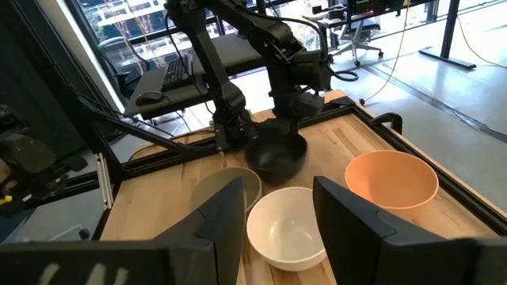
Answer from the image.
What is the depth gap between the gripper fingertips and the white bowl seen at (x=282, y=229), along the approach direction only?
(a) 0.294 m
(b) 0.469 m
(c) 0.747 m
(a) 0.294 m
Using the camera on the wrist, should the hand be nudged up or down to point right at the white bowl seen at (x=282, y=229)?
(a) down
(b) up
(a) down
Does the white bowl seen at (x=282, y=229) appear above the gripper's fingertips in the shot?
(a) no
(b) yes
(a) no
